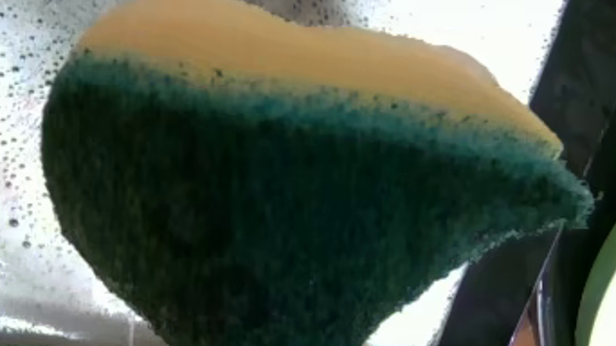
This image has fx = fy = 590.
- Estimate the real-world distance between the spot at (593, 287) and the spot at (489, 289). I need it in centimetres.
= 5.1
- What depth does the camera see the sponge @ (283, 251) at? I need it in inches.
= 2.6
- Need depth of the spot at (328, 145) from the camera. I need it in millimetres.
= 64
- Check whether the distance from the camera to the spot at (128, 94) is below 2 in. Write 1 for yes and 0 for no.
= 0
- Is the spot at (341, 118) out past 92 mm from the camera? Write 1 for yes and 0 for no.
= 0
